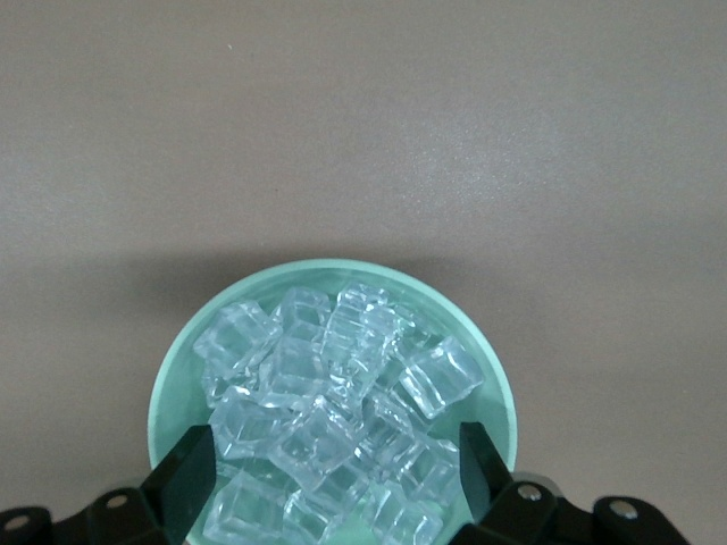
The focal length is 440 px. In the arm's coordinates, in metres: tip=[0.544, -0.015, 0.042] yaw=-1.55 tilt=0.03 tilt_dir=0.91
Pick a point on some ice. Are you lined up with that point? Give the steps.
Ice: at (336, 419)
Going straight down, the gripper lands at: (339, 419)
Gap right in the image ≈ -0.001 m
Gap up in the image ≈ 0.000 m
Image right, in the arm's axes = (cos(yaw), sin(yaw)) = (cos(-1.55), sin(-1.55)) = (0.021, -1.000)
Image up, in the arm's axes = (-sin(yaw), cos(yaw)) = (1.000, 0.021)
Move = gap right * image right + gap up * image up = -0.001 * (0.021, -1.000) + 0.000 * (1.000, 0.021) = (0.000, 0.001) m
New position = tip + move = (0.544, -0.015) + (0.000, 0.001) = (0.544, -0.014) m
Length of the move = sqrt(0.000^2 + 0.001^2) = 0.001 m
Lined up (within 0.02 m)? 0.001 < 0.02, so yes
